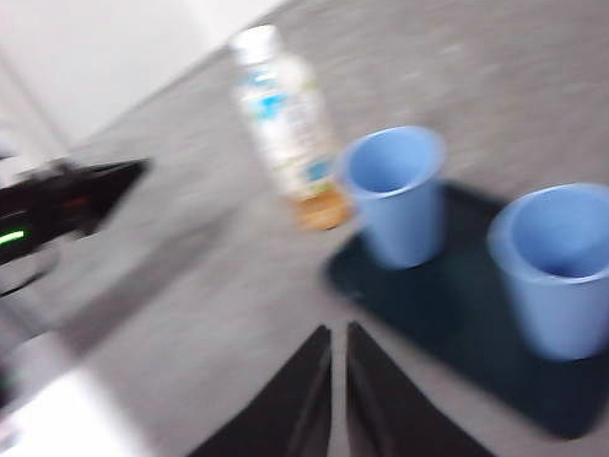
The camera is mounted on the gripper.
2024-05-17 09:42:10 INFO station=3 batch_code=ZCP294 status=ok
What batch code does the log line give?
ZCP294
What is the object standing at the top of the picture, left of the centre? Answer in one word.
Bottle
how far apart the tray at (511, 323) and the point at (287, 125)
Going straight from the tray at (511, 323) to the point at (287, 125) covers 24.3 centimetres.
Assess if the point at (287, 125) is at a larger distance from the camera than point (278, 399). (yes/no)
Yes
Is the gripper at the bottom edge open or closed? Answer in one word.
Closed
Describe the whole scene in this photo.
Two blue cups stand on a dark tray on a grey surface, with a labelled plastic bottle next to them. Dark mechanical parts show at the left and bottom edges, and the picture is somewhat blurry.
